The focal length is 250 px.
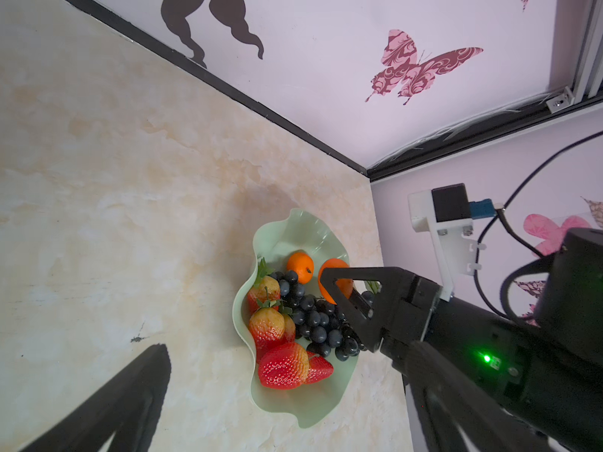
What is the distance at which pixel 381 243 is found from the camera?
74.6 cm

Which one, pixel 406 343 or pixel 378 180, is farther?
pixel 378 180

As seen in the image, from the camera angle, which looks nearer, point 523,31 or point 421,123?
point 523,31

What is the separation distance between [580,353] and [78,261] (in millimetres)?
342

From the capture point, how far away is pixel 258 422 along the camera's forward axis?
0.30m

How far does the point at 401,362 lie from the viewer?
0.612ft

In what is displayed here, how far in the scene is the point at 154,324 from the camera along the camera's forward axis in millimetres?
231

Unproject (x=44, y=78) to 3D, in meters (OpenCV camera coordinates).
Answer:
(-0.218, -0.117, 0.196)

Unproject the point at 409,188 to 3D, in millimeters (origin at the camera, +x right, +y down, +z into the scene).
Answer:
(297, -99, 721)

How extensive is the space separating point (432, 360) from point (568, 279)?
0.447ft

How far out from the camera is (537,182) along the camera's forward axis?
0.56m

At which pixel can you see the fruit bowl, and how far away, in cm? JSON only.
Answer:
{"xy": [296, 231], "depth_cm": 35.2}

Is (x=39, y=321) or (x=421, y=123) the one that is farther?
(x=421, y=123)

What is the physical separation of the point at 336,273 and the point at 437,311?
0.284 feet

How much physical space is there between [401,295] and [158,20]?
0.39m

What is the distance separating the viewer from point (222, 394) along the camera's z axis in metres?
0.27

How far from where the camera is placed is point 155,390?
88 mm

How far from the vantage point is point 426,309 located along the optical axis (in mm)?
187
